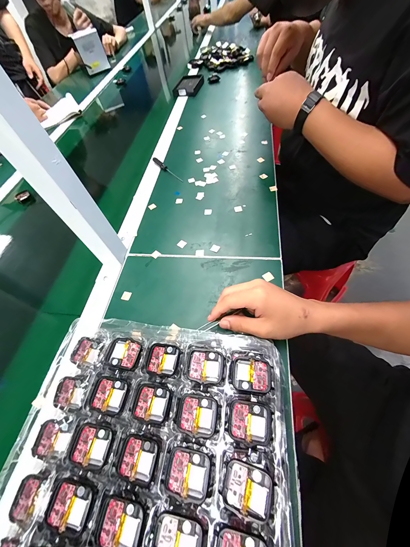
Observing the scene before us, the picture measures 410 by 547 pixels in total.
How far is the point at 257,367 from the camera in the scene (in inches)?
10.27

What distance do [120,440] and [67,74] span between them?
5.936 ft

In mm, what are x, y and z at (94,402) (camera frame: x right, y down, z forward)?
(-132, 155, 265)

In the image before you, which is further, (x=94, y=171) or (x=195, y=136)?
(x=94, y=171)

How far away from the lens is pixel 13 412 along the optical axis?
0.35m

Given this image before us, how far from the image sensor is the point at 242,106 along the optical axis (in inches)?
30.89

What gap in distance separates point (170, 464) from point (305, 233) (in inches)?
21.39

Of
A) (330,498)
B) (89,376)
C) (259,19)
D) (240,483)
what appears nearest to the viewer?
(240,483)

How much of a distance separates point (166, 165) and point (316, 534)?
94.3 cm

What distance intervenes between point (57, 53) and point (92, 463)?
1.94 meters

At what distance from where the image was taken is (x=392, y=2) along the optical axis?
0.34 m

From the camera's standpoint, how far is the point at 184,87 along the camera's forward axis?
2.770 ft

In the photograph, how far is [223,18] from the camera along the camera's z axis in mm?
1192

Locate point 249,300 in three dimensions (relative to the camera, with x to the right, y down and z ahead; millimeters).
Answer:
(58, 35, 284)

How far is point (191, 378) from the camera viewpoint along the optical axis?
261 mm

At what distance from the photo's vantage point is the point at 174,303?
380mm

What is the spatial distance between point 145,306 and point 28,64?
5.264 feet

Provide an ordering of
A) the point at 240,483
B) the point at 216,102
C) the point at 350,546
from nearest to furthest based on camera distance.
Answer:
the point at 240,483 → the point at 350,546 → the point at 216,102

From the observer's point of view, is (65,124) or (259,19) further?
(259,19)

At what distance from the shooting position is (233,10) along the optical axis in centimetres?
111.5

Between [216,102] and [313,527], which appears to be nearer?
[313,527]

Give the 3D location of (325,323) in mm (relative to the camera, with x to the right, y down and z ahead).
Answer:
(163, 67, 297)

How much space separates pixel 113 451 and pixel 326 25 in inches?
34.08
